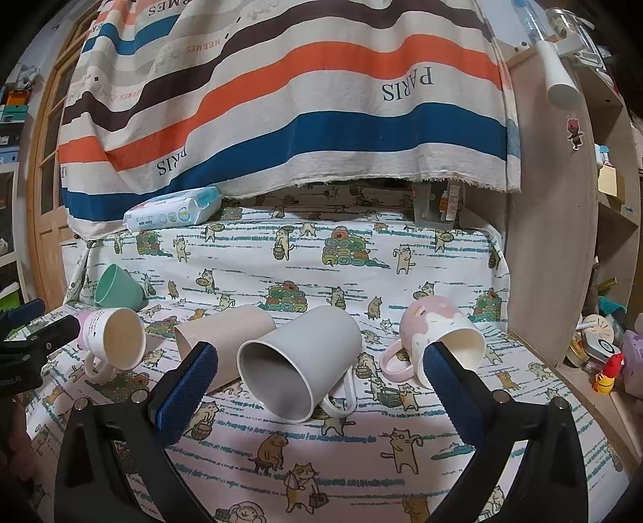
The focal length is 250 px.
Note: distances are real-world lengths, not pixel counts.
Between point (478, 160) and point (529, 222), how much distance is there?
0.459 ft

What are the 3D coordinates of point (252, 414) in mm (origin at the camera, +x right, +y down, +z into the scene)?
(-67, 138, 202)

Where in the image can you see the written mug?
[113,338]

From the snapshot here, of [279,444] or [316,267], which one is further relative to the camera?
[316,267]

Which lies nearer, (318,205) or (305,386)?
(305,386)

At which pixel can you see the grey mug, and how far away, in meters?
[297, 362], 0.177 meters

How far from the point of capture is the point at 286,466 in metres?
0.149

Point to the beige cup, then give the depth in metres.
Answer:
[225,338], 0.233 metres

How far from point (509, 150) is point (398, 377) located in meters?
0.391

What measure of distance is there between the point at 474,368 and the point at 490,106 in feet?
1.298

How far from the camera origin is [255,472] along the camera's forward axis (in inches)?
5.47

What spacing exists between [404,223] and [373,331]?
201 millimetres

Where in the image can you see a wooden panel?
(551, 225)

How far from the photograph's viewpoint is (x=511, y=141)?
275 millimetres

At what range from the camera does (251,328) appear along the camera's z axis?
0.842ft

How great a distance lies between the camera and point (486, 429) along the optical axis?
51mm

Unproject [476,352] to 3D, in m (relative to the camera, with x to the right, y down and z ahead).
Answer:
(0.175, 0.091, 0.228)

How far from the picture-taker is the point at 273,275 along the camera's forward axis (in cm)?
41.6

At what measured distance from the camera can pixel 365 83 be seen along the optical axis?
321mm

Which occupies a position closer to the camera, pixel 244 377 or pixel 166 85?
pixel 244 377

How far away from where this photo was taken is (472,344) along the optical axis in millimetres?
231
